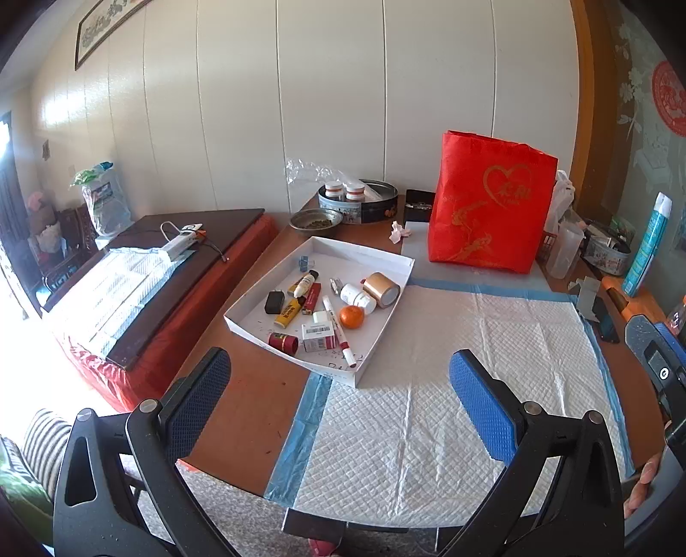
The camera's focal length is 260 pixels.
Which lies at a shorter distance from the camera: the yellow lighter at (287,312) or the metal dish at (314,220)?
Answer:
yellow lighter
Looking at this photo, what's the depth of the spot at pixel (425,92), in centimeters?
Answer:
70.2
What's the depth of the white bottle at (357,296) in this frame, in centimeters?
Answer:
45.8
